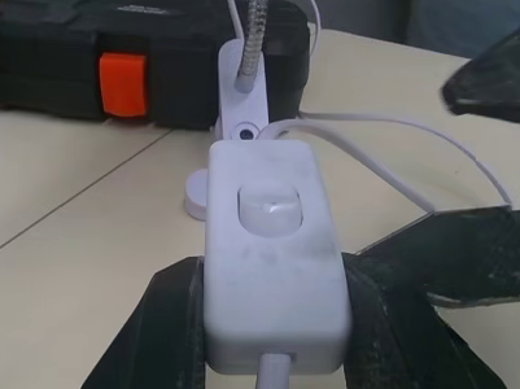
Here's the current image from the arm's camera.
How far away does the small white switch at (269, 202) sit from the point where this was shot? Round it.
9cm.
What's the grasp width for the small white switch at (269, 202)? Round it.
1cm.
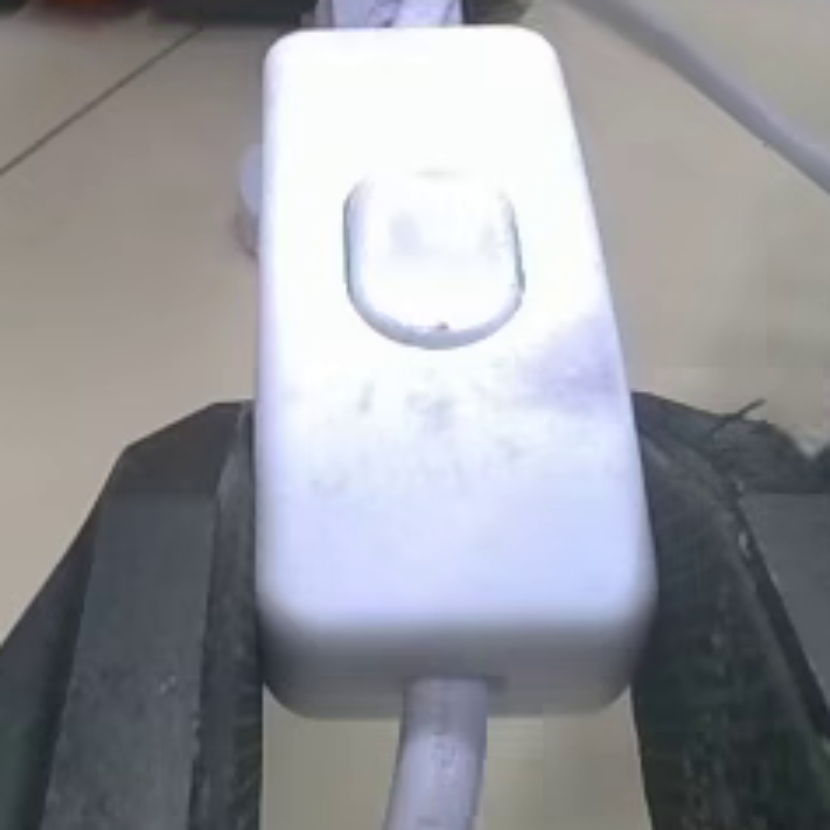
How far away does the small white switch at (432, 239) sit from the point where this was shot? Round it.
9cm.
